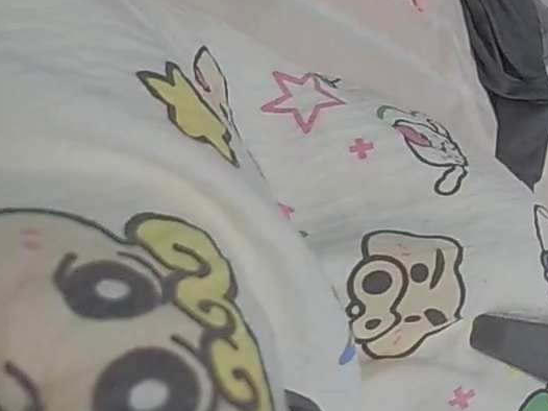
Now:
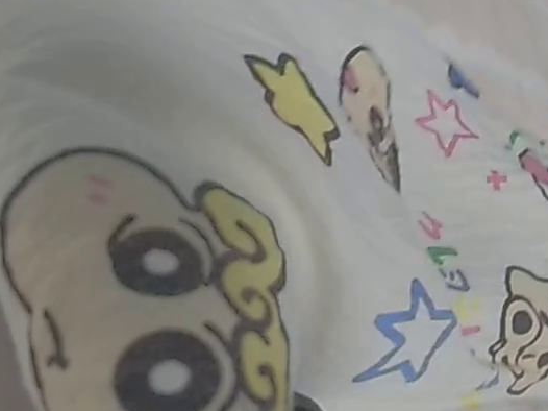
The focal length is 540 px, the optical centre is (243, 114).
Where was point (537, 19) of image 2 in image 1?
[422, 80]
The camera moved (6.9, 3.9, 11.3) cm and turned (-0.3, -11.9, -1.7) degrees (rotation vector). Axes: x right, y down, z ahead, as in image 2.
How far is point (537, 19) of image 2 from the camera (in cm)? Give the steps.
In image 1: (422, 80)
Lens distortion: too large to triangulate
Depth by eye ~ 35.0 cm
